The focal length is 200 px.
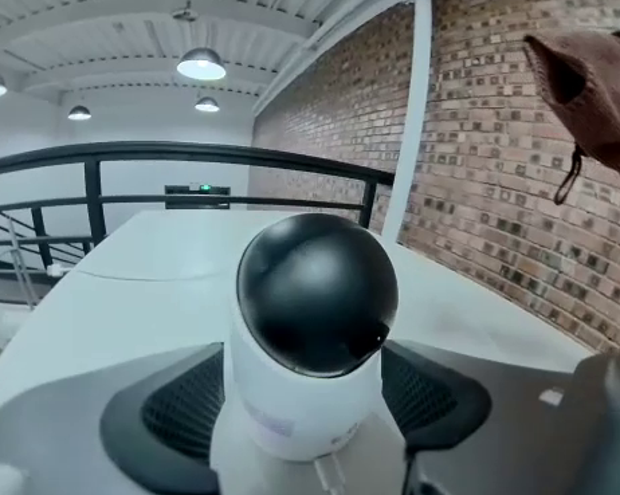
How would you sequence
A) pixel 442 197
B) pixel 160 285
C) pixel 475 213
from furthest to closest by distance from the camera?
pixel 442 197, pixel 475 213, pixel 160 285

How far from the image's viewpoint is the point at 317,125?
204.9 cm

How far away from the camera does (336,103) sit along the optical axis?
1.703 m

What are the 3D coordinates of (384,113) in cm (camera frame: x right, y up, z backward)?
(52.1, 93.3, -121.9)

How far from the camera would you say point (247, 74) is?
10.628 feet

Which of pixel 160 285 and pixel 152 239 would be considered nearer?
pixel 160 285

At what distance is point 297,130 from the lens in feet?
8.281

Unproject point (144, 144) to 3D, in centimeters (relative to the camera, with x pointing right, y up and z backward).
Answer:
(-64.1, 40.2, -60.3)

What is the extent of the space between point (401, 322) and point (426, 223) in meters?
1.032

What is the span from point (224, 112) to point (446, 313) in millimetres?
6218

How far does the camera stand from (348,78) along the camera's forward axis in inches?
59.03

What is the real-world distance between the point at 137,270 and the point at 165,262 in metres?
0.041

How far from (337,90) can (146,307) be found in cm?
221.5

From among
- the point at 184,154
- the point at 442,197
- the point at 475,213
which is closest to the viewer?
the point at 184,154

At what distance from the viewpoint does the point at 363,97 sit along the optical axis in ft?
4.521

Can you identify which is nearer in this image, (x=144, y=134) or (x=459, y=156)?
(x=459, y=156)

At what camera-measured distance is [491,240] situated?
73.3 centimetres

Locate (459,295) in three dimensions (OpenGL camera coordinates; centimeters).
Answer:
(22.0, -7.1, -25.7)

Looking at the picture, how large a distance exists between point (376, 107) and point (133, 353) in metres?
1.720

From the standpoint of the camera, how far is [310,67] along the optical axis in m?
2.093

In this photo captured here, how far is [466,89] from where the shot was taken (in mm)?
710

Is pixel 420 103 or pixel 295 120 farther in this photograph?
pixel 295 120

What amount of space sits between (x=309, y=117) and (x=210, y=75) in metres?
1.226
